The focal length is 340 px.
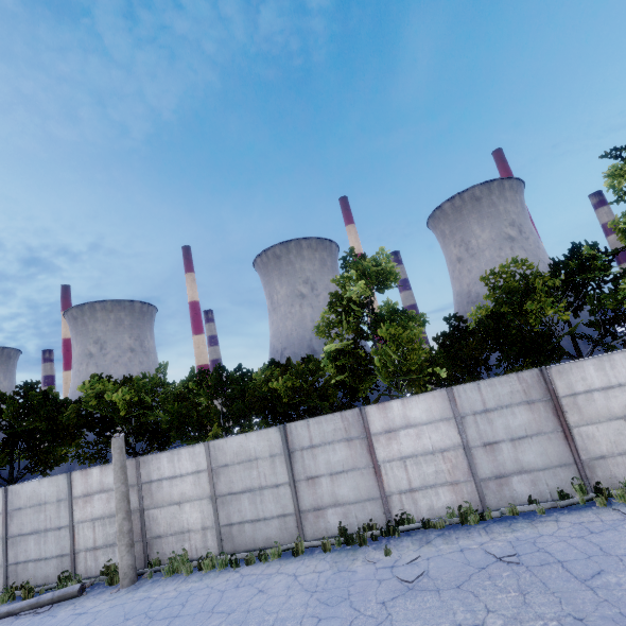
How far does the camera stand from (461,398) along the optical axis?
422 inches

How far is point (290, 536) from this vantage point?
36.5ft

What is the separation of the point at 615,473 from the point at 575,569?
176 inches

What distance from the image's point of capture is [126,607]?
9579 millimetres

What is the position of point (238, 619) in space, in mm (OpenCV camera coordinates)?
(-1685, 6977, 7712)

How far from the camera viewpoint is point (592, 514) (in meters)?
8.42

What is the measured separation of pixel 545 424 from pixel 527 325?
10.1 metres

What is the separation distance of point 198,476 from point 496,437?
10.1m

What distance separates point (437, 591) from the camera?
6928mm

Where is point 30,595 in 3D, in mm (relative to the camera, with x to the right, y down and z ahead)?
(-9637, 9695, 11840)

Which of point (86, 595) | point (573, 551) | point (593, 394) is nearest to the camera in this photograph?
point (573, 551)

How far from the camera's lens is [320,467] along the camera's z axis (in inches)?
449

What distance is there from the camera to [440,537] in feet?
30.0

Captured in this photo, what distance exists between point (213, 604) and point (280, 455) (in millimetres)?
4177

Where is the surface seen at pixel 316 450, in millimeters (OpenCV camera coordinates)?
(148, 4734, 11576)

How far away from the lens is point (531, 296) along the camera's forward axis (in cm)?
1880

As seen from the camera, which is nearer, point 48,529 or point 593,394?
point 593,394

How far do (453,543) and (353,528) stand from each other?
128 inches

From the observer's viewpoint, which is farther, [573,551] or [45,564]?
[45,564]

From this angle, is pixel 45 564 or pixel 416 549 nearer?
pixel 416 549

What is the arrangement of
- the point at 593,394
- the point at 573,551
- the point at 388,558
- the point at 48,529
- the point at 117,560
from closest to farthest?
1. the point at 573,551
2. the point at 388,558
3. the point at 593,394
4. the point at 117,560
5. the point at 48,529

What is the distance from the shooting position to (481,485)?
10.1 metres

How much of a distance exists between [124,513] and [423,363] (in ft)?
37.9
